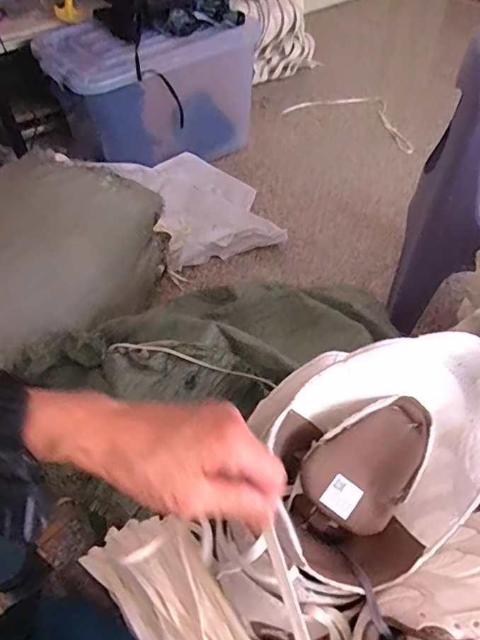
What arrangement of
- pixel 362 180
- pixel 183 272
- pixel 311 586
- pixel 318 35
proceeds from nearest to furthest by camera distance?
pixel 311 586 < pixel 183 272 < pixel 362 180 < pixel 318 35

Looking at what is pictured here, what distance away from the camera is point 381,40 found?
7.178 feet

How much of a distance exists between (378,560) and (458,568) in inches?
2.24

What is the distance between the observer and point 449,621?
1.065ft

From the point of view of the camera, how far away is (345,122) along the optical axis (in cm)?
163.1

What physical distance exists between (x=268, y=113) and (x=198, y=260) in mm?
800

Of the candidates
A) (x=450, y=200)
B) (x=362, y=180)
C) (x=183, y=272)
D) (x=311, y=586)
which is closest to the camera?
(x=311, y=586)

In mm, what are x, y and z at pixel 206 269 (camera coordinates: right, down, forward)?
(-84, -127, 1238)

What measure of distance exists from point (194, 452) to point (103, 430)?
0.055 m

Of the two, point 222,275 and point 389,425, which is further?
point 222,275

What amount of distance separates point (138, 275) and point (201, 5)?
2.471 feet

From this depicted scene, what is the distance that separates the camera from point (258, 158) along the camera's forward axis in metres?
1.489

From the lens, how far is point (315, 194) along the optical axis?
1.411 metres

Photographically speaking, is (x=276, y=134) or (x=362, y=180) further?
(x=276, y=134)

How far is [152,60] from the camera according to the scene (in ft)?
3.919

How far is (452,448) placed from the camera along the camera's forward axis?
0.378 meters

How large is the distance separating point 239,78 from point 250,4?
1.351ft

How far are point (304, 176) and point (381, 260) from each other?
1.260ft

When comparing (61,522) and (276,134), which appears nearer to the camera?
(61,522)

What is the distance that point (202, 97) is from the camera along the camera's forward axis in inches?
52.44

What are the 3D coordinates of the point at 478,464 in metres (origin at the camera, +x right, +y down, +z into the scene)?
(0.176, 0.106, 0.364)

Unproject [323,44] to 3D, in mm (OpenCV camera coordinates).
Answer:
(333, -1091, 1962)

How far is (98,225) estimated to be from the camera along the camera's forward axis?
96.1 centimetres
